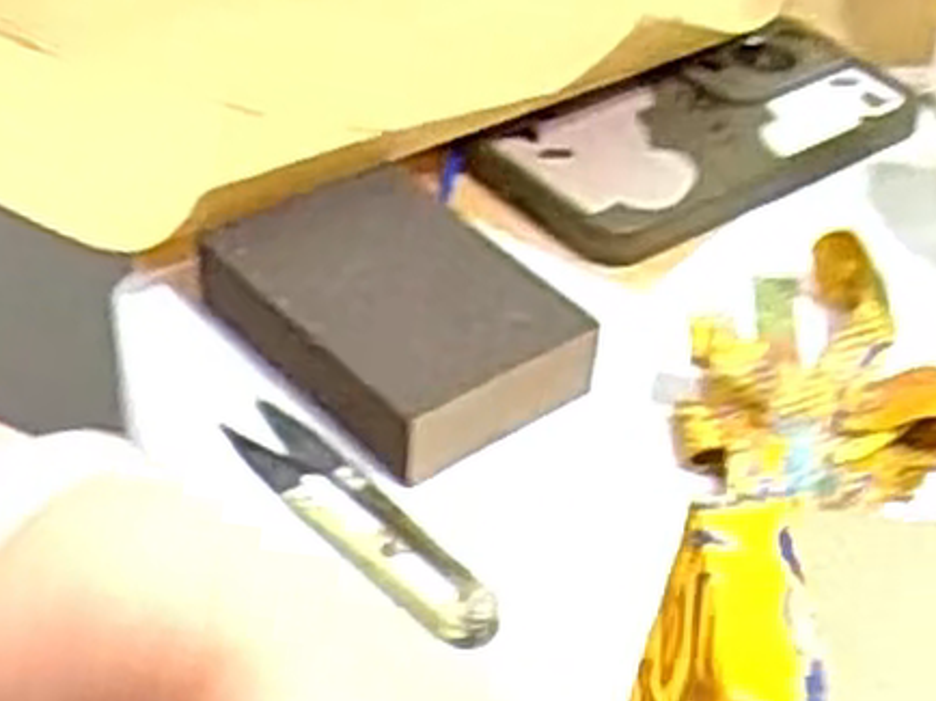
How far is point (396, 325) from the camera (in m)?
0.439
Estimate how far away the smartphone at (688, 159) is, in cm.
55.9
